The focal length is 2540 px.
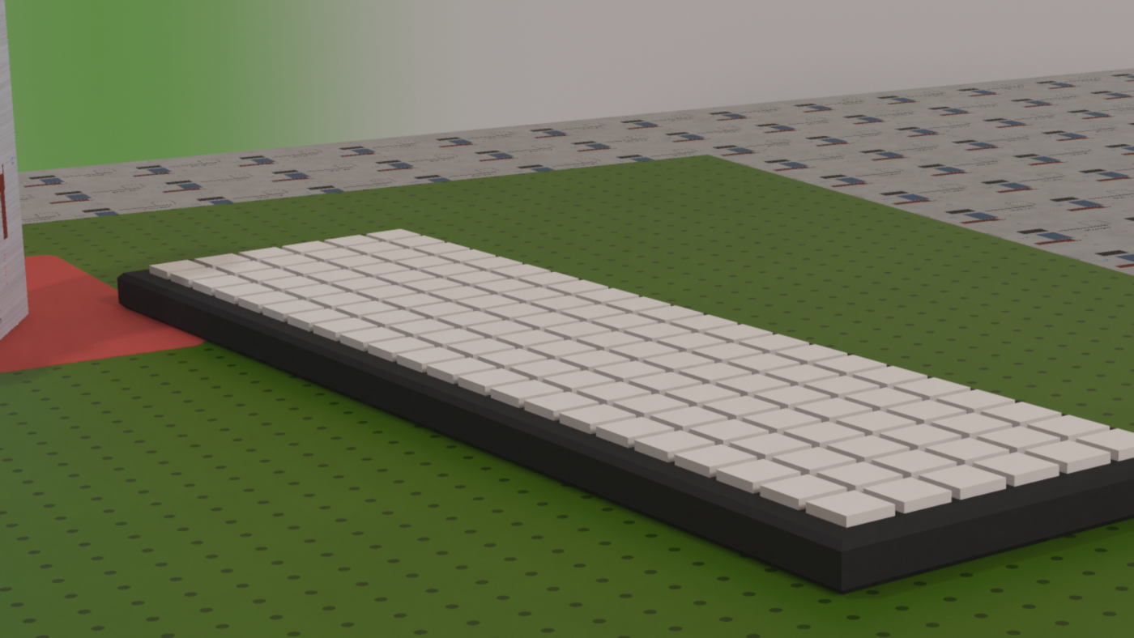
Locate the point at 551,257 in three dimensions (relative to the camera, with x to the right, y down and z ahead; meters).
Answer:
(-0.007, -0.026, 1.054)

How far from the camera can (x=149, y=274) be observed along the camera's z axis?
3.181 ft

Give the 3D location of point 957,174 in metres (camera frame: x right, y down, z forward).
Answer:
(0.789, -0.292, 5.131)

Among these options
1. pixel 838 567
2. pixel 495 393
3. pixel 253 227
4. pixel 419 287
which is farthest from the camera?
pixel 253 227

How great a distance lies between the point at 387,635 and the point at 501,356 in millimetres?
213

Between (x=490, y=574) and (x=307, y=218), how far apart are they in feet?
1.733

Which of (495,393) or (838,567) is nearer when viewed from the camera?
(838,567)

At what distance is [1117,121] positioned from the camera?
18.898 feet

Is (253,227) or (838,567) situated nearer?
(838,567)

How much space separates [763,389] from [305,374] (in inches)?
6.82

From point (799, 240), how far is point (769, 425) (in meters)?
0.363

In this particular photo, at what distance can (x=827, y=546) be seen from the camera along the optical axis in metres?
0.627

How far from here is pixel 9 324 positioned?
37.01 inches

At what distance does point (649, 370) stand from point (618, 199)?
0.402 m

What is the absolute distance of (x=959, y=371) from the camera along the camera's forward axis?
84.5cm

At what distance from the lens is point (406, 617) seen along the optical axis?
62.1cm

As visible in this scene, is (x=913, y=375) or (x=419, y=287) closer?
(x=913, y=375)

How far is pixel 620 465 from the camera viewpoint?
70.1 cm

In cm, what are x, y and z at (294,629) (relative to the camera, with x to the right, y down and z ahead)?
(-6.6, 7.5, 61.5)

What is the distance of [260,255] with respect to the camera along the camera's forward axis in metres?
0.985

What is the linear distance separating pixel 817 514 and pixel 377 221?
1.744ft

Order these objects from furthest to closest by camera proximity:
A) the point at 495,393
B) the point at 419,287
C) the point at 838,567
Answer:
the point at 419,287, the point at 495,393, the point at 838,567

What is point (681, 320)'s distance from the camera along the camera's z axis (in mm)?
854
